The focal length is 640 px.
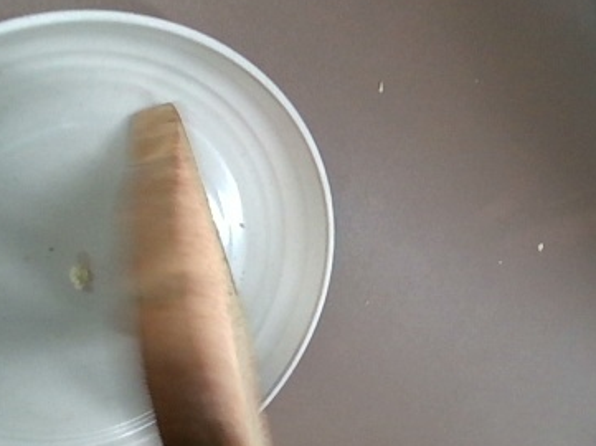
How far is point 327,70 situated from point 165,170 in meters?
0.121

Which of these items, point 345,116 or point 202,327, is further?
point 345,116

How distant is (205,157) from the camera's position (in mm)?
260

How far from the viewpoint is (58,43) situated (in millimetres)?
212

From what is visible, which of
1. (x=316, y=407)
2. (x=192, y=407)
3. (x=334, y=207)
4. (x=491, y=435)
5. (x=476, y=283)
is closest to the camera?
(x=192, y=407)

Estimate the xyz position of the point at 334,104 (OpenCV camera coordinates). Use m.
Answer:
(0.016, -0.054, 0.297)

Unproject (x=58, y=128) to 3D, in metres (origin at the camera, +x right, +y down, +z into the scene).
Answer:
(-0.085, -0.034, 0.226)

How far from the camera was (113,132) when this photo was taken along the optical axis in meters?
0.237

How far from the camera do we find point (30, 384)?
0.818ft

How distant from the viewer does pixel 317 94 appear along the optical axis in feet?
0.952

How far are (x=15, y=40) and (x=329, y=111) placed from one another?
140mm

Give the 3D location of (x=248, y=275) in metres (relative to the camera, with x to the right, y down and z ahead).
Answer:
(-0.023, 0.024, 0.290)

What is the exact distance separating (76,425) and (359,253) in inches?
6.33

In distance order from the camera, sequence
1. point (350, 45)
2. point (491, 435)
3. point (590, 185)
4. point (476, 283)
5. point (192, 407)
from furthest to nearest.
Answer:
1. point (491, 435)
2. point (590, 185)
3. point (476, 283)
4. point (350, 45)
5. point (192, 407)

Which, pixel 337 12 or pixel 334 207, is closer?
pixel 337 12

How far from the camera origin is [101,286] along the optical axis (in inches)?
9.97

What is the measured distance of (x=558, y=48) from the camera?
0.366 metres

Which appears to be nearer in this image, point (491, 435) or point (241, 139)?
point (241, 139)

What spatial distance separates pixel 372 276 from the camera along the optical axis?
1.140ft

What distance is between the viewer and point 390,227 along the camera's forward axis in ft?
1.123

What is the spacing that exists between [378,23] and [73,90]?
142mm

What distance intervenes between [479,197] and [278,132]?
0.156 metres

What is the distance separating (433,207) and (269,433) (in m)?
0.153
